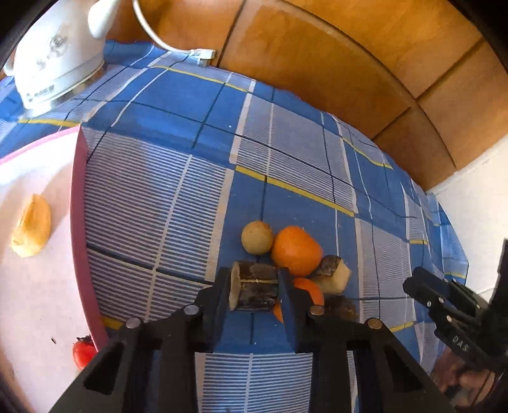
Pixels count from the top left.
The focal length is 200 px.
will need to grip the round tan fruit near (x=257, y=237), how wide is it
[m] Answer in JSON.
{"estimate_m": 0.025}

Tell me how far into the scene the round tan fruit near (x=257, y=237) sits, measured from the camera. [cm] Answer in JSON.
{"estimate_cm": 14.4}

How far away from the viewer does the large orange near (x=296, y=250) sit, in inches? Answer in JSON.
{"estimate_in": 5.5}

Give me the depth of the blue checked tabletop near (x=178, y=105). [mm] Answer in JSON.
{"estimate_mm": 186}

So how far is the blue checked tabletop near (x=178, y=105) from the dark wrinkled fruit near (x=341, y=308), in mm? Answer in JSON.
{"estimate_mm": 272}

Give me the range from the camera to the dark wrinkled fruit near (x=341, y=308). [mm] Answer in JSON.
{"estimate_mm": 149}

